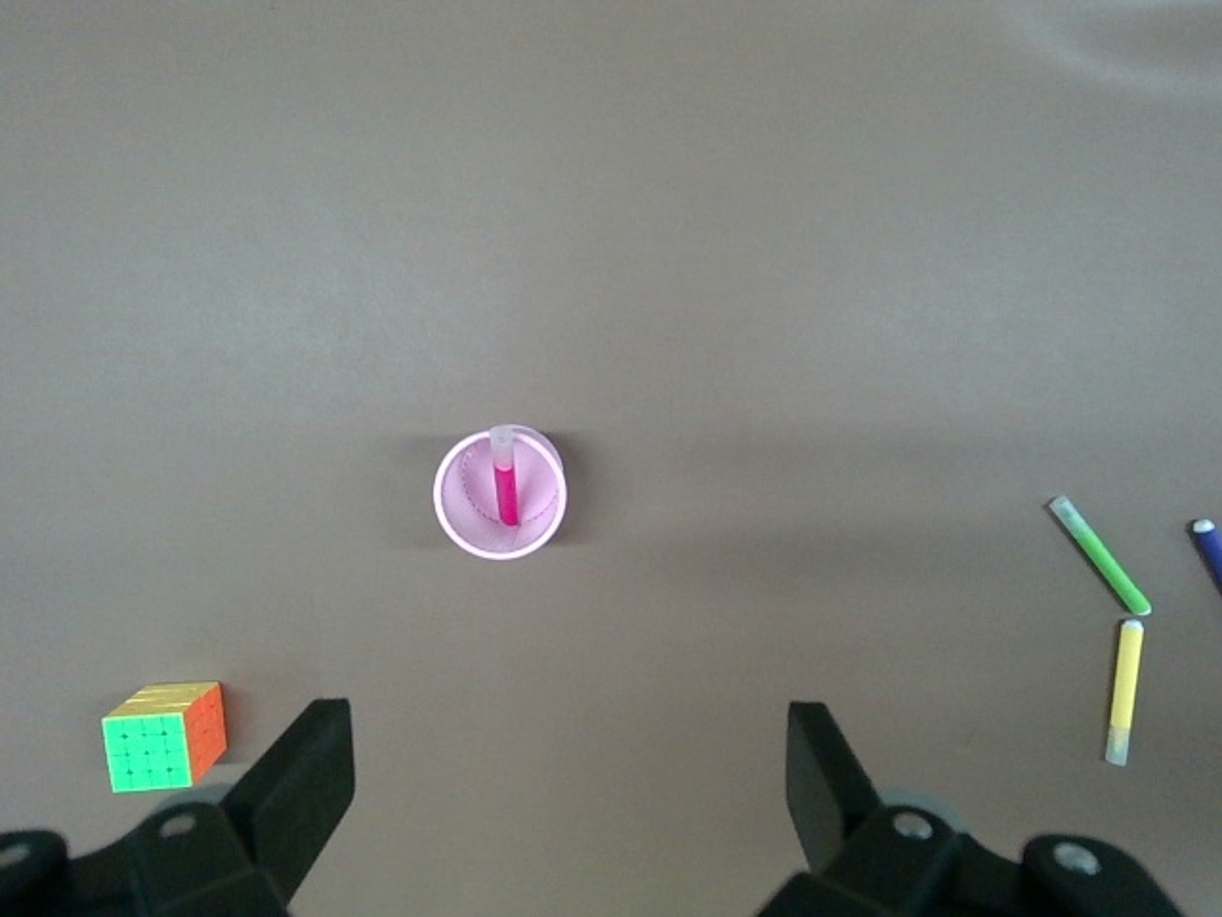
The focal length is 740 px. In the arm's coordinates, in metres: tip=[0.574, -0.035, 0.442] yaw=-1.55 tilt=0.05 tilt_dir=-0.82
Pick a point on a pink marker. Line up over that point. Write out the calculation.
Pink marker: at (503, 434)
Spot straight below the gripper: (584, 514)
Gap right in the image: about -0.052 m
Gap up in the image: about 0.068 m
Image right, in the arm's axes = (cos(yaw), sin(yaw)) = (cos(-1.55), sin(-1.55)) = (0.021, -1.000)
Image up, in the arm's axes = (-sin(yaw), cos(yaw)) = (1.000, 0.021)
Move = gap right * image right + gap up * image up = -0.052 * (0.021, -1.000) + 0.068 * (1.000, 0.021) = (0.067, 0.053) m
New position = tip + move = (0.574, -0.035) + (0.067, 0.053) = (0.641, 0.018) m
Distance to move = sqrt(0.067^2 + 0.053^2) = 0.085 m
Lined up before moving (within 0.02 m)? 0.085 >= 0.02, so no
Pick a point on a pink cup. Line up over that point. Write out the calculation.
Pink cup: at (464, 488)
Spot straight below the gripper: (584, 514)
Gap right in the image: about -0.094 m
Gap up in the image: about 0.026 m
Image right, in the arm's axes = (cos(yaw), sin(yaw)) = (cos(-1.55), sin(-1.55)) = (0.021, -1.000)
Image up, in the arm's axes = (-sin(yaw), cos(yaw)) = (1.000, 0.021)
Move = gap right * image right + gap up * image up = -0.094 * (0.021, -1.000) + 0.026 * (1.000, 0.021) = (0.024, 0.095) m
New position = tip + move = (0.574, -0.035) + (0.024, 0.095) = (0.598, 0.060) m
Distance to move = sqrt(0.024^2 + 0.095^2) = 0.098 m
Lined up before moving (within 0.02 m)? 0.098 >= 0.02, so no
